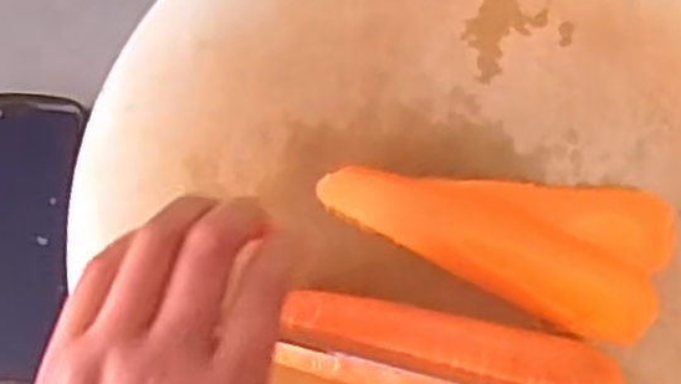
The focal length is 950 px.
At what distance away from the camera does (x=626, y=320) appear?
1.574 feet

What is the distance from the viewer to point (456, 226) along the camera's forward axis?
1.638 ft

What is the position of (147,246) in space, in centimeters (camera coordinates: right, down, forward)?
(-6.6, 1.9, 32.3)

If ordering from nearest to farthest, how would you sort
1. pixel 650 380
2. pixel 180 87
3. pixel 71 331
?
pixel 71 331
pixel 650 380
pixel 180 87

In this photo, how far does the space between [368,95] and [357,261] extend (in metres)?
0.091

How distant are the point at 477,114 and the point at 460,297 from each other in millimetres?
98

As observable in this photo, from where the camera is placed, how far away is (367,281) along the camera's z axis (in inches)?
19.75

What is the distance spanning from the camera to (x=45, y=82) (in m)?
0.559

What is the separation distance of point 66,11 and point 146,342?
0.314 metres

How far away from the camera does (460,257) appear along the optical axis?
0.498m

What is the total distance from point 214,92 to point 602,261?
227 millimetres

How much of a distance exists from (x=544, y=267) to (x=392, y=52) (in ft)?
0.464

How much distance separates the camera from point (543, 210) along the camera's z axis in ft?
1.621

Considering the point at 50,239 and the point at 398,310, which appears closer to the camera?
the point at 398,310

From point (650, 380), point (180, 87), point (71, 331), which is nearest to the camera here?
point (71, 331)

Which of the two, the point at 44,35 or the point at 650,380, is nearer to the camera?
the point at 650,380

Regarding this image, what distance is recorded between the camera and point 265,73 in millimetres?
526

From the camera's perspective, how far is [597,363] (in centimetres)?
45.9

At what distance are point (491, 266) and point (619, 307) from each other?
67 mm

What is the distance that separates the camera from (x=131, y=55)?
53.5 cm

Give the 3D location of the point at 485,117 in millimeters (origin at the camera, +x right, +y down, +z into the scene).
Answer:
(77, -40, 509)

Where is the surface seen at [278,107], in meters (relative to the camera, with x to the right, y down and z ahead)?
(-0.034, -0.047, 0.524)

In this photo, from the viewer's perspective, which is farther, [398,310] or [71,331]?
[398,310]
